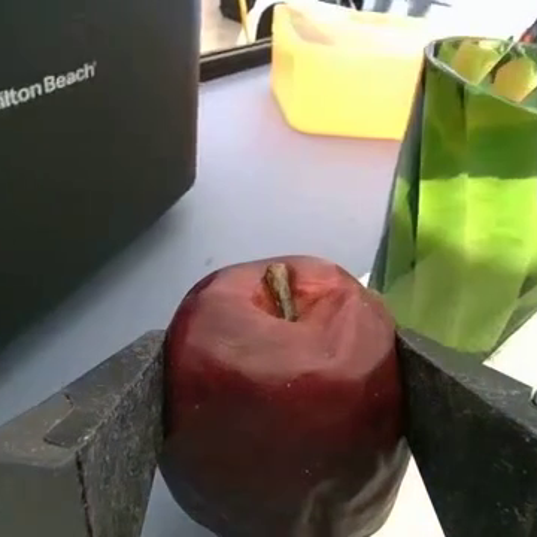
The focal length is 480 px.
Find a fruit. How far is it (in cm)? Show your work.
Position in the image: (282, 461)
Edge pixels: (166, 396), (400, 396)
Apparent size = 400 - 166 = 234 px
Real size ≈ 4.6 cm
Distance = focal length × real size / apparent size = 480 × 4.6 / 234 = 9.4 cm
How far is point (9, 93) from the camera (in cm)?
15.3
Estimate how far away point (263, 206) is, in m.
0.320
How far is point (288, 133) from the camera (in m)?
0.410
